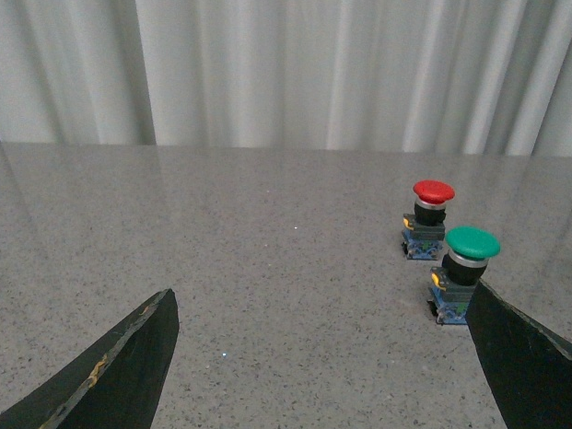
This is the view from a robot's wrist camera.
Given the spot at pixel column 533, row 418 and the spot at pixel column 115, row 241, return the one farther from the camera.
spot at pixel column 115, row 241
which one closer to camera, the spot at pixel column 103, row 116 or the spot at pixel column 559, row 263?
spot at pixel column 559, row 263
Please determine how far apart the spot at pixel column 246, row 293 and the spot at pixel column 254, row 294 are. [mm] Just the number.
8
